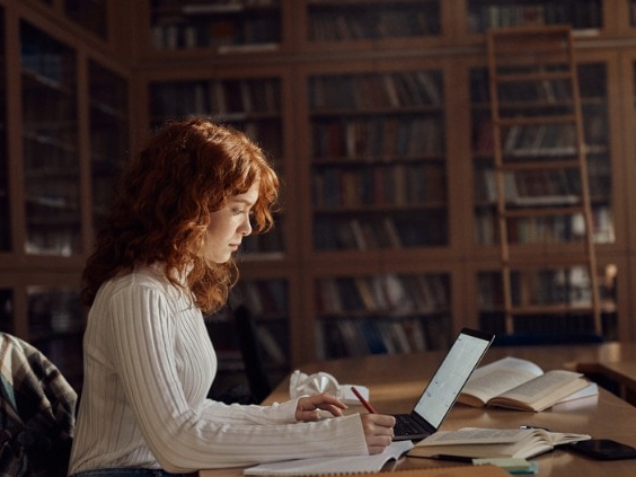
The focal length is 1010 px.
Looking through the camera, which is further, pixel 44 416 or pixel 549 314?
pixel 549 314

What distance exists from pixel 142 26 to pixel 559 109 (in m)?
2.36

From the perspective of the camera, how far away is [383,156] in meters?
5.63

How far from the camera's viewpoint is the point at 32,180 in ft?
13.9

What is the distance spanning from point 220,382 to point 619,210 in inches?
92.0

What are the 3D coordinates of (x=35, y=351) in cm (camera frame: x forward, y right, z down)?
(195, -54, 21)

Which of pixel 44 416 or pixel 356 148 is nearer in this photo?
pixel 44 416

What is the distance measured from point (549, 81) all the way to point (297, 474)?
445cm

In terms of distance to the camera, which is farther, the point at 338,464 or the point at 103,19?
the point at 103,19

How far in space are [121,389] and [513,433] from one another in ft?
2.12

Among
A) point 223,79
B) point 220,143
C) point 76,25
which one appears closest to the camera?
point 220,143

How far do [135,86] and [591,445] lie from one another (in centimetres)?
448

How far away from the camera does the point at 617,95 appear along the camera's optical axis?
5456 millimetres

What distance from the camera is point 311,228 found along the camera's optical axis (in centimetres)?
559

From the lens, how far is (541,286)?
548 cm

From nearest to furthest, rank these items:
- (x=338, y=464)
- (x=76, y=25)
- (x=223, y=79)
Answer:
(x=338, y=464), (x=76, y=25), (x=223, y=79)

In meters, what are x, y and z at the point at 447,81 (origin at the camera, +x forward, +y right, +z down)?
(5.53, 0.71, -0.86)

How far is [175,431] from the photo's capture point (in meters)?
1.55

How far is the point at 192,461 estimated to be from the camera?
154 cm

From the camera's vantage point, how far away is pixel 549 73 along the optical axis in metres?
5.37

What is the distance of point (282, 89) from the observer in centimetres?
564

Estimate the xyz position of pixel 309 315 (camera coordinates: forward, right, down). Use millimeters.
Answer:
(5577, -46, 421)

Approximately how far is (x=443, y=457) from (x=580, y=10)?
4420mm
